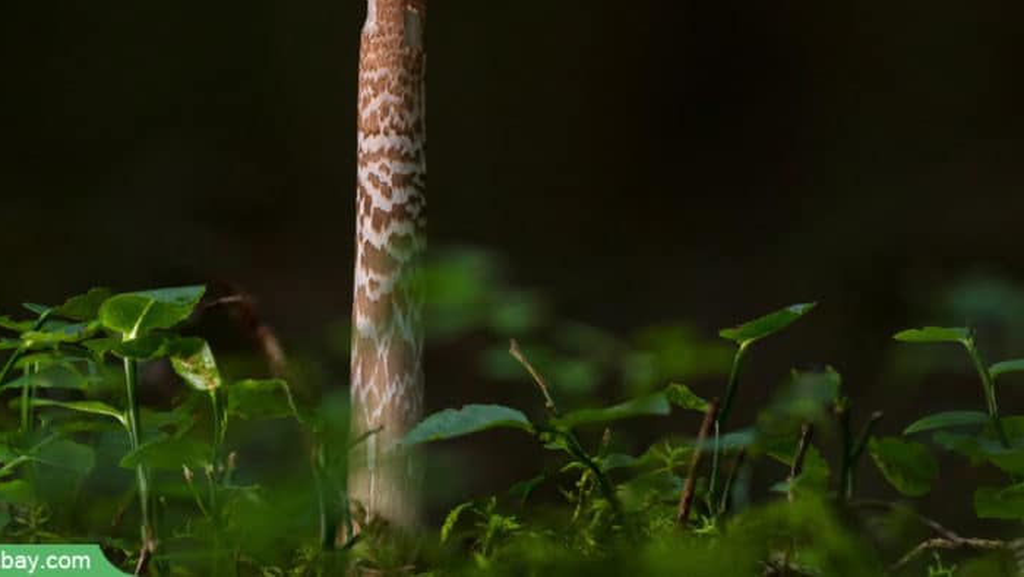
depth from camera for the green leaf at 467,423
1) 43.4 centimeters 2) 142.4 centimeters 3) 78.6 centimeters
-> 1
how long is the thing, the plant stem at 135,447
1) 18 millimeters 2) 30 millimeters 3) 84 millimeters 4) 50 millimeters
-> 4
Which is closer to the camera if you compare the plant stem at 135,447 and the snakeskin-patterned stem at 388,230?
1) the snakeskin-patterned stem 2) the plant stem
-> 2
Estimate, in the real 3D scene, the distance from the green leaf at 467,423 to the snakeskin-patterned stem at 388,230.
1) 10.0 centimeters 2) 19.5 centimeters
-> 2
